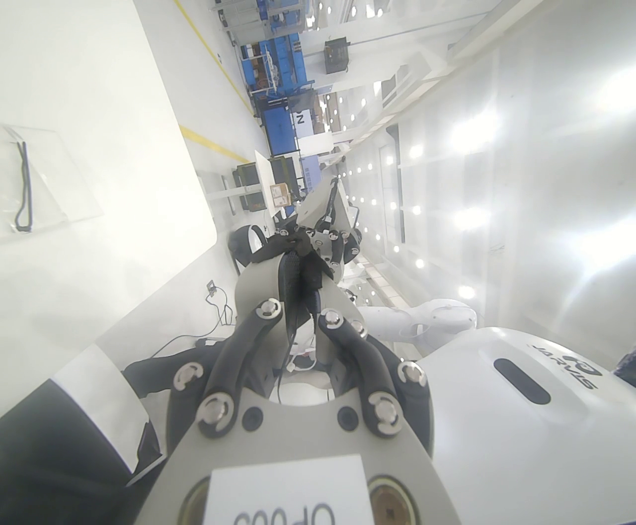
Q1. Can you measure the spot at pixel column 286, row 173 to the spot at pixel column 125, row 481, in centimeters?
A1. 308.3 centimeters

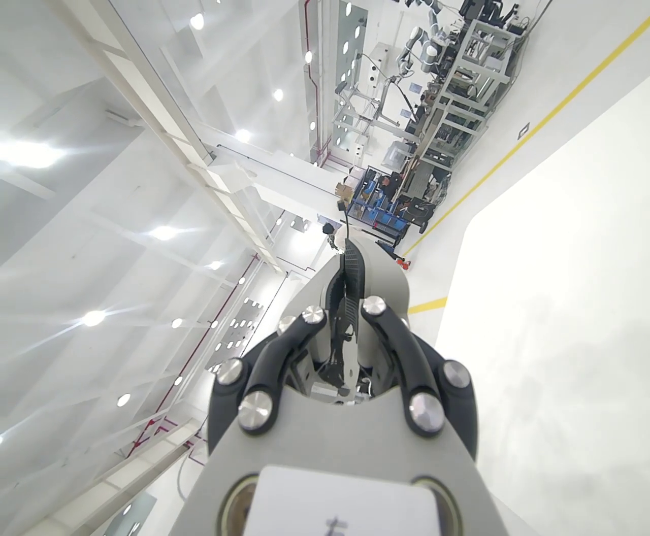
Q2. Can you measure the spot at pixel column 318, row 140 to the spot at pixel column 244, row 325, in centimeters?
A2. 587.3 centimeters

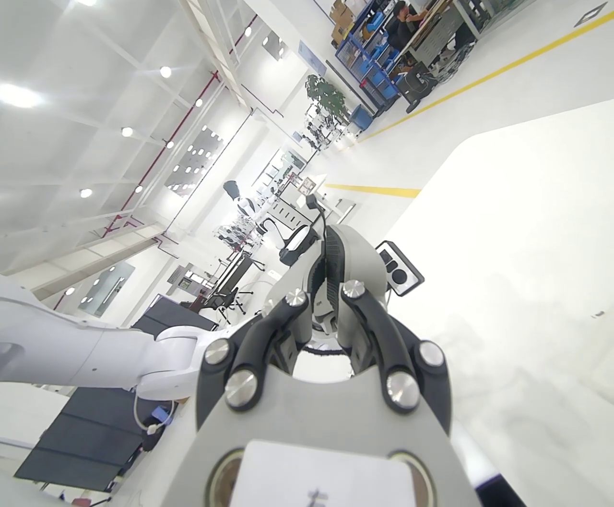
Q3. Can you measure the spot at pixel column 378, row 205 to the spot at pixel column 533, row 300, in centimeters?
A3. 219.5 centimeters

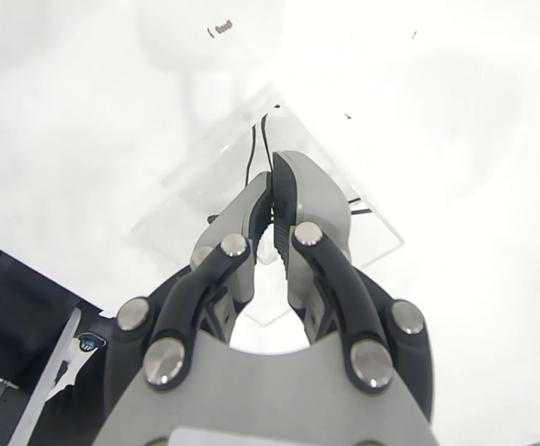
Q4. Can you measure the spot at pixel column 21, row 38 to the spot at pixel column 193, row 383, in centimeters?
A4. 16.5 centimeters

